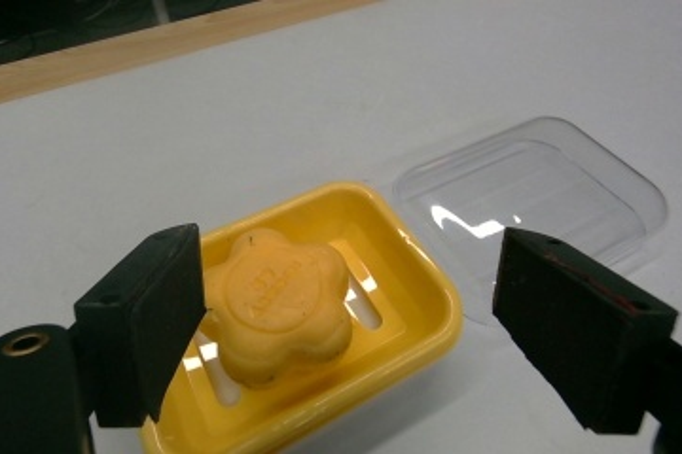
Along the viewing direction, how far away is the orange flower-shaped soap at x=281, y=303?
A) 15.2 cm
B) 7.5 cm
A
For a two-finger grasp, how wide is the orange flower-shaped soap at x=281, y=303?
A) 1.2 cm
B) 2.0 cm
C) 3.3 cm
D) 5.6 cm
D
